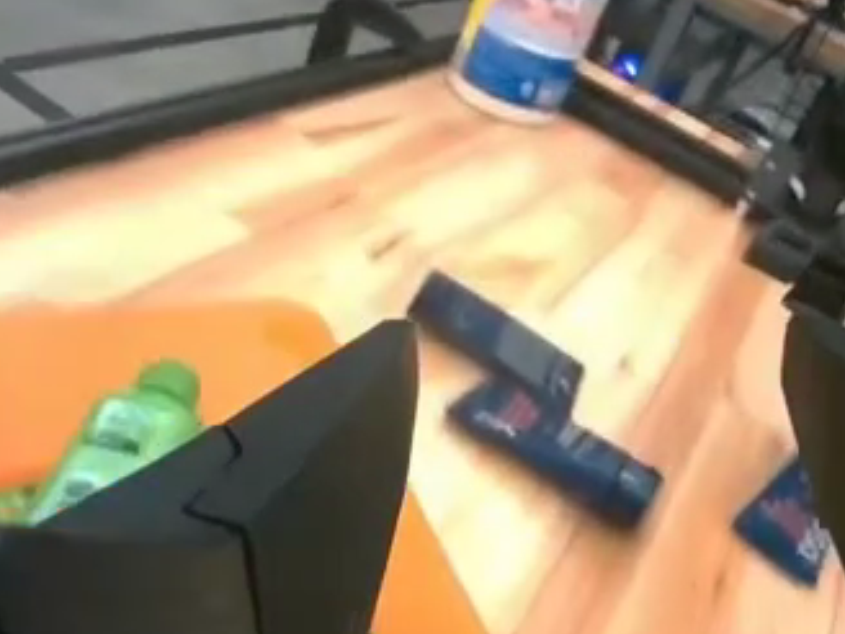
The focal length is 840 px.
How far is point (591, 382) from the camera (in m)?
0.474
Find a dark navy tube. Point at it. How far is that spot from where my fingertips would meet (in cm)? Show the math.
Where the fingertips would meet: pixel (613, 342), depth ≈ 11.0 cm
Dark navy tube: pixel (586, 467), depth ≈ 38.1 cm
Ahead = object depth - fingertip depth = 38.1 - 11.0 = 27.1 cm
Right of the fingertips ≈ 1.3 cm
Down from the fingertips ≈ 10.5 cm
Straight-line distance = √(ahead² + right² + down²) = √(27.1² + 1.3² + 10.5²) = 29.1 cm
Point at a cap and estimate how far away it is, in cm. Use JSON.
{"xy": [166, 380], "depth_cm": 29.1}
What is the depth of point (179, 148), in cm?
51.2
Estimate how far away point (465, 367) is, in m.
0.441
